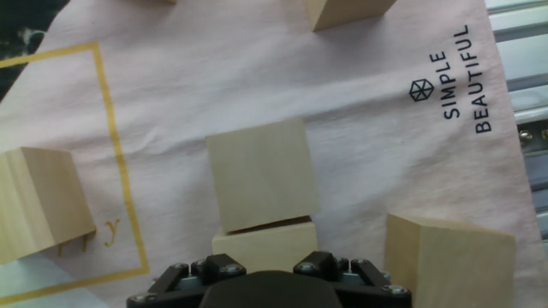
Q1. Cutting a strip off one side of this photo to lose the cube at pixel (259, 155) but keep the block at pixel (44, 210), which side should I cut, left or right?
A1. Right

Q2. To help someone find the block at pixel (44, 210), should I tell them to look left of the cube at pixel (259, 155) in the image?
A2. Yes

